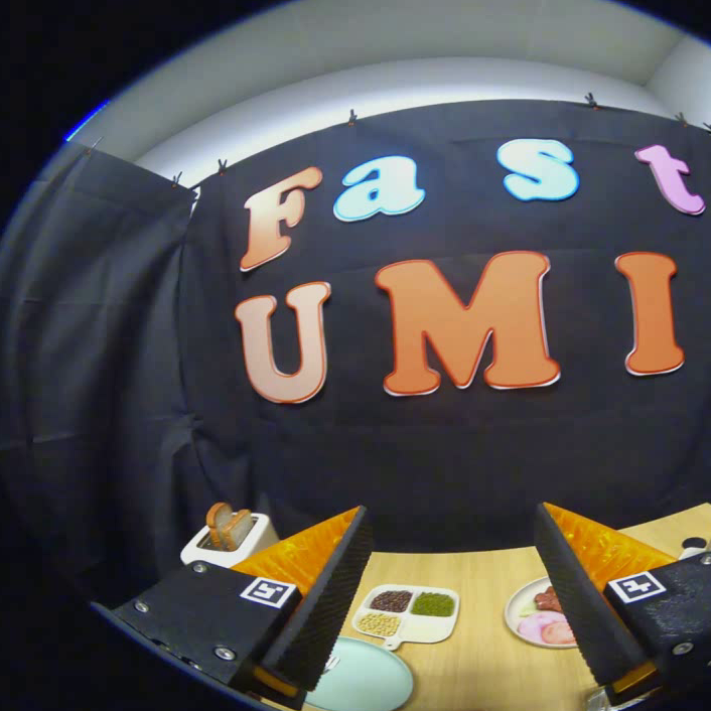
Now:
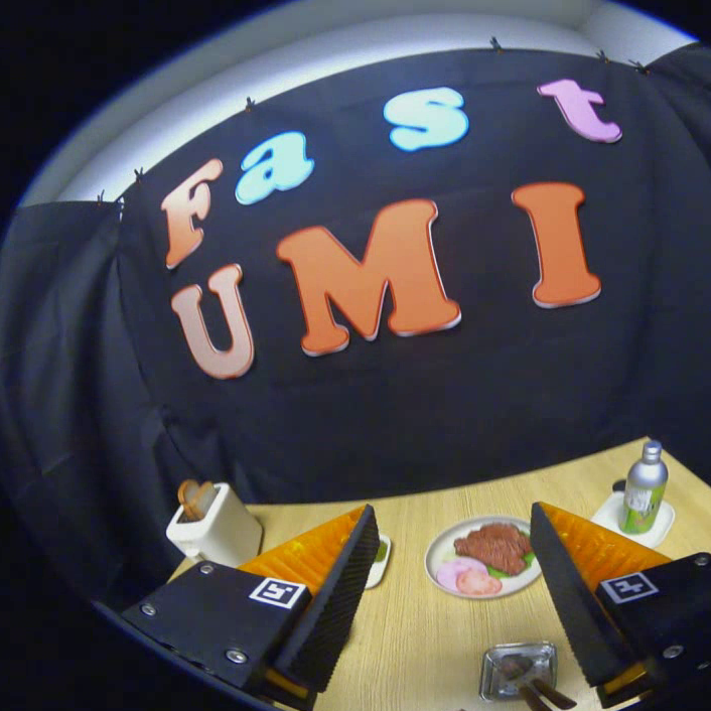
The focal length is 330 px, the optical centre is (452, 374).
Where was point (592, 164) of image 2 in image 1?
[680, 235]
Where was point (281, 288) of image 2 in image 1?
[373, 318]
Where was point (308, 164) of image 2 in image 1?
[418, 193]
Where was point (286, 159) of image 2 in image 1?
[394, 183]
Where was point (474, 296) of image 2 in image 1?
[572, 357]
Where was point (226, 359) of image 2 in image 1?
[287, 382]
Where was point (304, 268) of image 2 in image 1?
[404, 301]
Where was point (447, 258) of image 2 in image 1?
[553, 315]
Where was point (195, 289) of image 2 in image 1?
[269, 300]
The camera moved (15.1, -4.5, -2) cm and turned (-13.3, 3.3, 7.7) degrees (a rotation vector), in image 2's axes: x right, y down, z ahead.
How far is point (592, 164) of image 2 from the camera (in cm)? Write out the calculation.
Same point in image 1: (680, 235)
Lens distortion: too large to triangulate
Depth by eye ≈ 52.7 cm
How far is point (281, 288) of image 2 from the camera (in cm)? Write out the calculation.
Same point in image 1: (373, 318)
Lens distortion: too large to triangulate
Depth by eye ≈ 66.5 cm
